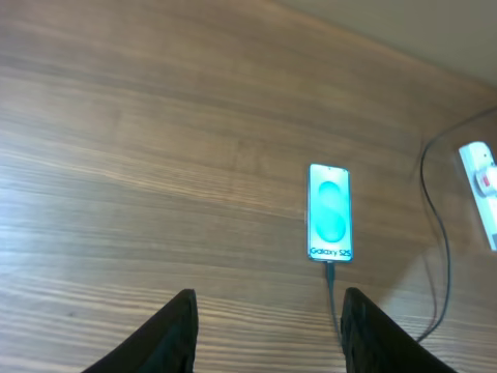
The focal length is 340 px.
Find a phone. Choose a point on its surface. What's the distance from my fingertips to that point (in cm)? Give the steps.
Where the fingertips would meet: pixel (268, 306), depth ≈ 9.5 cm
Phone: pixel (329, 201), depth ≈ 50.9 cm
Forward = object depth - fingertip depth = 50.9 - 9.5 = 41.4 cm
Right of the fingertips ≈ 8.8 cm
Down from the fingertips ≈ -1.2 cm
Total distance = √(forward² + right² + down²) = √(41.4² + 8.8² + (-1.2)²) = 42.3 cm
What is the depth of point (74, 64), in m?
0.443
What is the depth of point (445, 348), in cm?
50.9
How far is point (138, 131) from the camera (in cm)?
44.7
